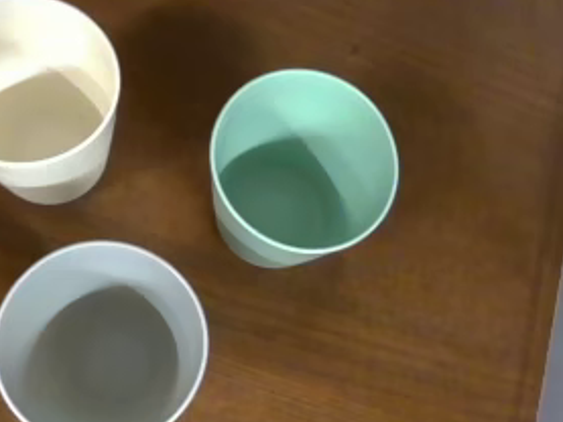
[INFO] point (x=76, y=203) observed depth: 335 mm
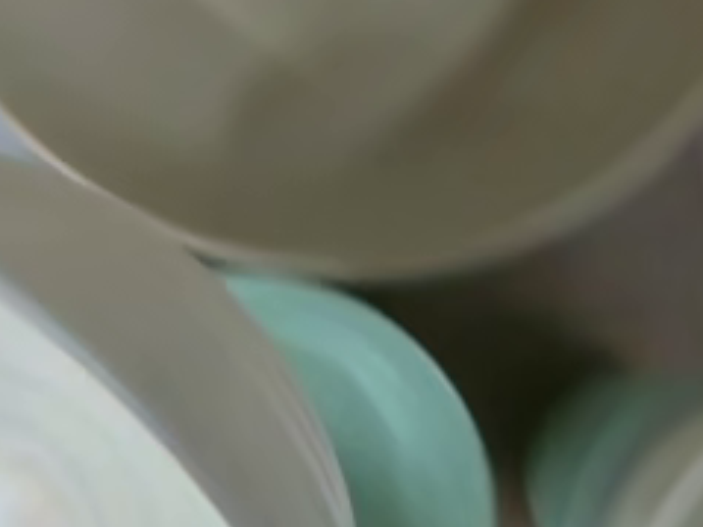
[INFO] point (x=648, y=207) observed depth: 289 mm
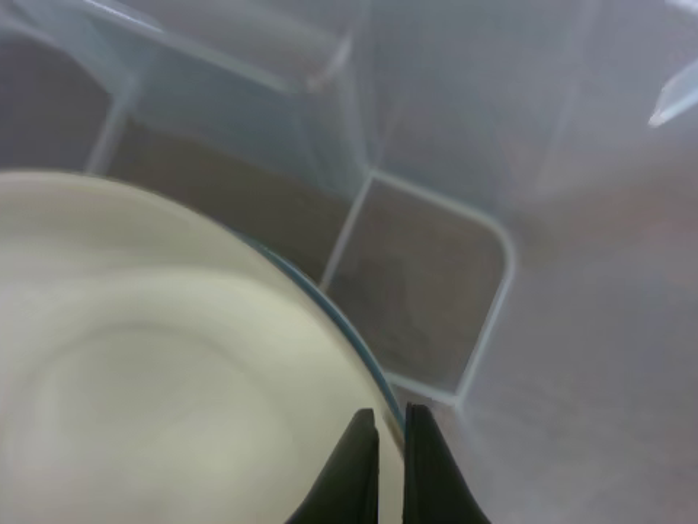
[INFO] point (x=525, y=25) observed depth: 199 mm
